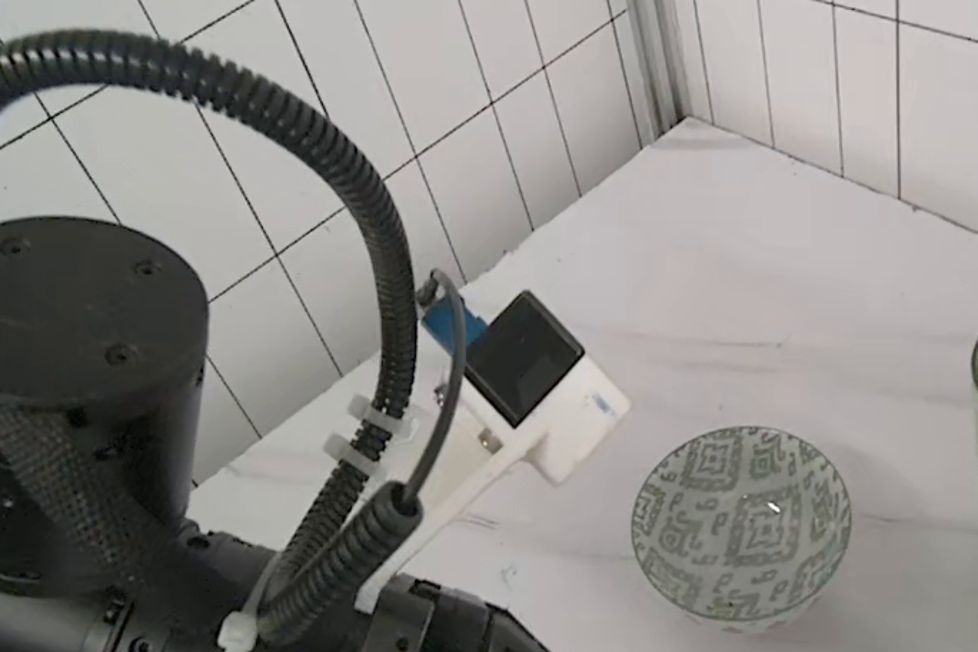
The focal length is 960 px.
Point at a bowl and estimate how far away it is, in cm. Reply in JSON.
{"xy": [745, 519], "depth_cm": 56.1}
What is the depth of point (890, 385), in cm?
63.2
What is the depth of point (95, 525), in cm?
19.3
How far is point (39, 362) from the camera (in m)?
0.183
